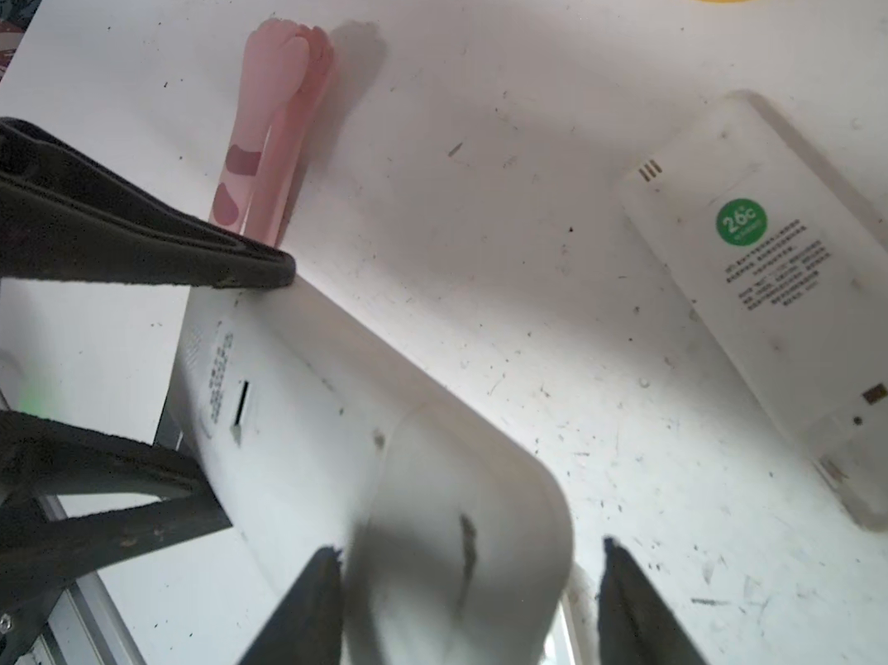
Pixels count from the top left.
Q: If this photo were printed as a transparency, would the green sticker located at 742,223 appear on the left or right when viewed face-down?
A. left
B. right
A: A
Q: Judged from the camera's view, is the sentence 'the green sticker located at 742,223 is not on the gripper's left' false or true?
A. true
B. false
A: A
